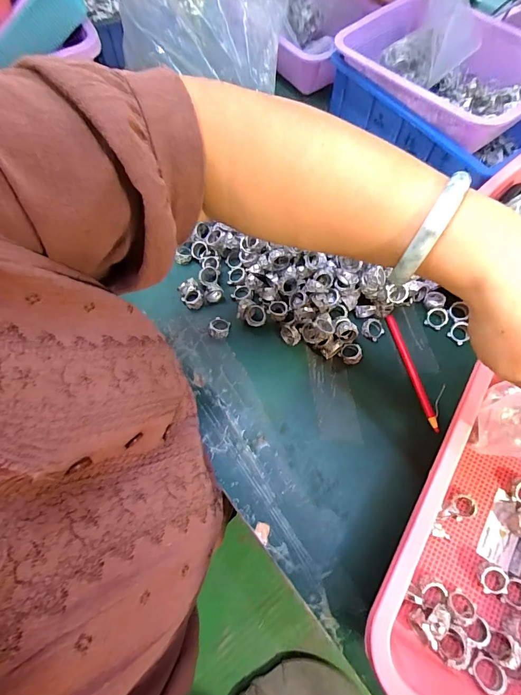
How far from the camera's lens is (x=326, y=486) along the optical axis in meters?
0.360

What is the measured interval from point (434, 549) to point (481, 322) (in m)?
0.246

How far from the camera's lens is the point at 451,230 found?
0.592 ft

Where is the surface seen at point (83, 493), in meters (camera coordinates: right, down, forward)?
(-0.099, 0.081, 0.194)

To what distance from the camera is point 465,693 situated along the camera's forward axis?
278 mm

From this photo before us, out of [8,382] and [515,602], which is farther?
[515,602]

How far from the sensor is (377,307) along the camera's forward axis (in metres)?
0.420

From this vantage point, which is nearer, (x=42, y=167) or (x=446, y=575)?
(x=42, y=167)

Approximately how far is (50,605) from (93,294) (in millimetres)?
160

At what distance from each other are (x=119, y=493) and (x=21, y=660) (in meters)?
0.080

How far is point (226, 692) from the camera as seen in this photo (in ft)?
2.680

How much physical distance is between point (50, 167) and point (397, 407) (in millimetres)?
370

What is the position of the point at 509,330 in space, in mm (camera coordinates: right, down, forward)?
(132, -9, 185)

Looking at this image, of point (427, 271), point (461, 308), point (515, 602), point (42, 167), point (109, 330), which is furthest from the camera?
point (461, 308)

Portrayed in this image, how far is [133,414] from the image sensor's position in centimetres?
21.4

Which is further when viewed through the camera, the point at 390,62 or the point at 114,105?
the point at 390,62

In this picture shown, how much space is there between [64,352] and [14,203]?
3.08 inches

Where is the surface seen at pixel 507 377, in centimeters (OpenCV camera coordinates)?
(14.3, 1.7, 20.3)

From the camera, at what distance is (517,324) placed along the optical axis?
0.182 meters

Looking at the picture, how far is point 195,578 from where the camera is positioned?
22.1 centimetres

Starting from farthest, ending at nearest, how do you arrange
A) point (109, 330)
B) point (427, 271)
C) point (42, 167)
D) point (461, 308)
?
point (461, 308)
point (109, 330)
point (427, 271)
point (42, 167)

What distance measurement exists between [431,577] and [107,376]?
0.330m

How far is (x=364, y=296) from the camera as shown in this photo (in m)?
0.422
